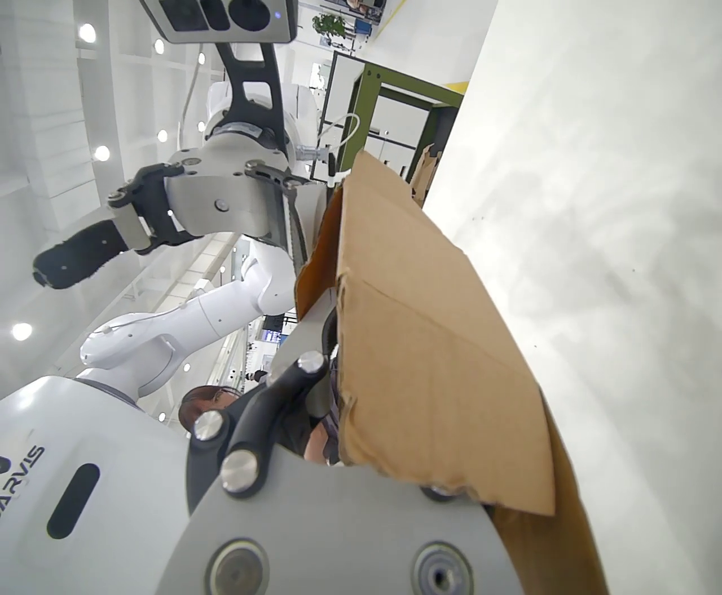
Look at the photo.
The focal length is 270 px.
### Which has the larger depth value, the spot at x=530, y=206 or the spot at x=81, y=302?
spot at x=81, y=302

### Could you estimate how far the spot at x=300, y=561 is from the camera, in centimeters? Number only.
4.4

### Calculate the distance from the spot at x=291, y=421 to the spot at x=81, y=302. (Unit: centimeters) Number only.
556.8

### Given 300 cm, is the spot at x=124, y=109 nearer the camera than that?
no

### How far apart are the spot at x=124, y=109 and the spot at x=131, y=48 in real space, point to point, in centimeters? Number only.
91.2

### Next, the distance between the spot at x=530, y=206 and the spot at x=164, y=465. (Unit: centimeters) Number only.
53.4

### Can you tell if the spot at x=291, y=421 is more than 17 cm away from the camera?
no

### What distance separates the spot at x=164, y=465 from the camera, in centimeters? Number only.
30.1

